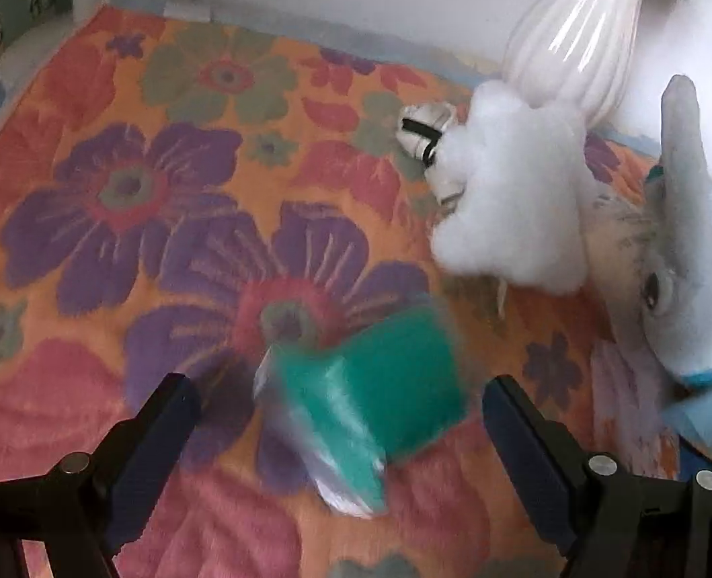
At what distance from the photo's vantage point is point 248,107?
20.2 centimetres

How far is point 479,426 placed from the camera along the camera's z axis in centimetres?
13.7

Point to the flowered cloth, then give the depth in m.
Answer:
(85,235), 0.138 m

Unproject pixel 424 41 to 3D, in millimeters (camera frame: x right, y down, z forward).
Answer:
(64, -220, 318)

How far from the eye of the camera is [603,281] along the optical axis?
166 millimetres

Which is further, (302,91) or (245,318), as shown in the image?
(302,91)

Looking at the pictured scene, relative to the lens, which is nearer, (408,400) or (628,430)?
(408,400)

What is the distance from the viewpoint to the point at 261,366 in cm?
13.1

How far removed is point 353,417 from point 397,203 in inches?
4.33

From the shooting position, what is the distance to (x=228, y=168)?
175 millimetres

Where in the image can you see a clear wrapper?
(374, 390)

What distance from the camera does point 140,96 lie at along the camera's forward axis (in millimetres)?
186

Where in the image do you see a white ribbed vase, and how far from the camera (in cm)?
[575,27], 19.1 cm

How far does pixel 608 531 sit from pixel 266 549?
3.52 inches

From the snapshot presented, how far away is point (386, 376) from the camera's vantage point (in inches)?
4.49

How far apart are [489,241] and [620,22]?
18.6 cm

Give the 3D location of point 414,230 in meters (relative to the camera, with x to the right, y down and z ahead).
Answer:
(0.026, -0.026, 0.181)

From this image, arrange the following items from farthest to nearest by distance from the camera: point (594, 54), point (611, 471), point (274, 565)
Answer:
point (594, 54)
point (274, 565)
point (611, 471)

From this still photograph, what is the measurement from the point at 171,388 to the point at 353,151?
147mm

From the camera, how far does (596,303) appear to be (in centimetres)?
18.7
